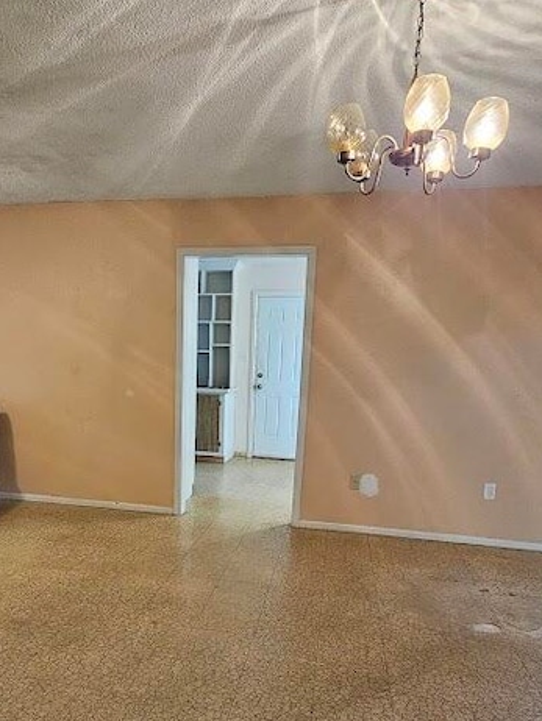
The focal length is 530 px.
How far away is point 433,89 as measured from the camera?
1.87 m

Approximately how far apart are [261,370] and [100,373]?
2702 millimetres

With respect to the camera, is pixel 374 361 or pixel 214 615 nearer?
pixel 214 615

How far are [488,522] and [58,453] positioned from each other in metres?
3.44

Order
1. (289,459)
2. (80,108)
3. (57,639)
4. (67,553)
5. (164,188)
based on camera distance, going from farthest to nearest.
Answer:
(289,459), (164,188), (67,553), (80,108), (57,639)

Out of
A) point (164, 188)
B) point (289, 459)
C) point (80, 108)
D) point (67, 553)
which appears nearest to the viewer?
point (80, 108)

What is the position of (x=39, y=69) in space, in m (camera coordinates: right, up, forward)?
(-0.93, 1.10, 2.31)

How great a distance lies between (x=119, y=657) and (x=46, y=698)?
38cm

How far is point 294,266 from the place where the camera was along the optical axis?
6641 mm

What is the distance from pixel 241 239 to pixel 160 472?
6.18 ft

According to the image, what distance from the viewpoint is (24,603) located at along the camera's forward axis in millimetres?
2489

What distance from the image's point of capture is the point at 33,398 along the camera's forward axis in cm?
435

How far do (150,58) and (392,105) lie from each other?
3.64ft

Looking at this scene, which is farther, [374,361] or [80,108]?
[374,361]

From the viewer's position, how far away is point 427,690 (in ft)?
6.60

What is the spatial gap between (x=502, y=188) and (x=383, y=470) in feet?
6.53

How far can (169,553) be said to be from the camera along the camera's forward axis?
3.34 metres

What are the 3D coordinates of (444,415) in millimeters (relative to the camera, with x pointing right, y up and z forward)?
(1212, -449, 3952)

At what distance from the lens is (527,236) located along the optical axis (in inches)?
156

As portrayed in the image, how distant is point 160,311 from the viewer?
4.23 metres

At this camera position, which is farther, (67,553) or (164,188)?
(164,188)

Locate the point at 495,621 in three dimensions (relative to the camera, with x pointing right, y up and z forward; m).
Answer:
(1.16, -1.37, 2.67)

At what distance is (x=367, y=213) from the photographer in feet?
13.4
